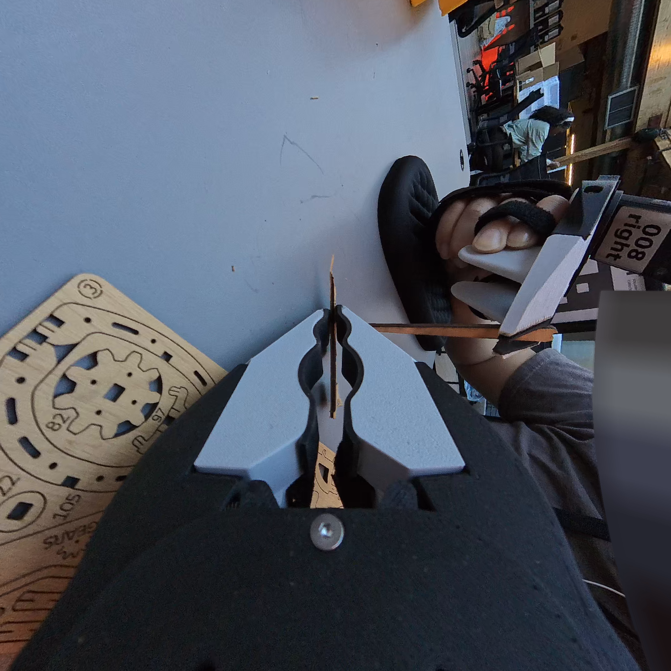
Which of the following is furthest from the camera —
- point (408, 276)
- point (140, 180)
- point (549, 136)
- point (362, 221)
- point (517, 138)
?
point (549, 136)

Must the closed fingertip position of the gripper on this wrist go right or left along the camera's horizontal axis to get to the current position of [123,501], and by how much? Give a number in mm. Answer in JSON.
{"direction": "left", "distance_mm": 44}

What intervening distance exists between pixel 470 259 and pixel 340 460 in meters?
0.14

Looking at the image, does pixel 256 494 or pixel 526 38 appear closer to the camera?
pixel 256 494

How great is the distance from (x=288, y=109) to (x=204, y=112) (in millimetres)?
52

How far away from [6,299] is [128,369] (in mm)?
28

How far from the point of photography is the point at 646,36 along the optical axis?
4056 mm

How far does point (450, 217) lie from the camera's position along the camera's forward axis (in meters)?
0.21

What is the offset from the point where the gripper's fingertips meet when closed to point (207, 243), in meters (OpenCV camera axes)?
(-0.045, -0.018, -0.053)

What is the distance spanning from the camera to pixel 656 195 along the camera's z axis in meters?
4.64

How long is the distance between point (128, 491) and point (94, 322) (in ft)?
0.14

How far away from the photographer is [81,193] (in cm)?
7.2

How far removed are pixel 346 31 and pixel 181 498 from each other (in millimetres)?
263

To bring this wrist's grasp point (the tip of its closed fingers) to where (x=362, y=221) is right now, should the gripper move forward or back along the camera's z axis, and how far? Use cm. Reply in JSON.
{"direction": "forward", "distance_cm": 4.2}

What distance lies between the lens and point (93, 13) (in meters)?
0.07

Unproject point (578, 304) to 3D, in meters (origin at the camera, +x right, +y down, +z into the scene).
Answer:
(0.524, -0.067, 0.607)

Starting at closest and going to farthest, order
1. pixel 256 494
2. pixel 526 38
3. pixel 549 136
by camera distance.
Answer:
pixel 256 494
pixel 549 136
pixel 526 38

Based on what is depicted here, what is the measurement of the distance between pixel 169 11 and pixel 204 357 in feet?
0.37

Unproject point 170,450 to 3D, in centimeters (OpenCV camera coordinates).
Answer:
(-4.0, 2.8, 6.8)

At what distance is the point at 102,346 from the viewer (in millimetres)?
73

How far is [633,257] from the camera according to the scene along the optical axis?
0.20m

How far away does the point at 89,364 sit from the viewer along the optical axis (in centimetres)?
7.2

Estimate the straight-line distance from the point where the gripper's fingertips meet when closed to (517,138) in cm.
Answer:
417.1

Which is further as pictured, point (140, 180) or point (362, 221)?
point (362, 221)

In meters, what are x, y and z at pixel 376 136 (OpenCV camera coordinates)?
(0.032, -0.152, 0.215)

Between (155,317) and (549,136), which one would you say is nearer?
(155,317)

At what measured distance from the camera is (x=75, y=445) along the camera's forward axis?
68 millimetres
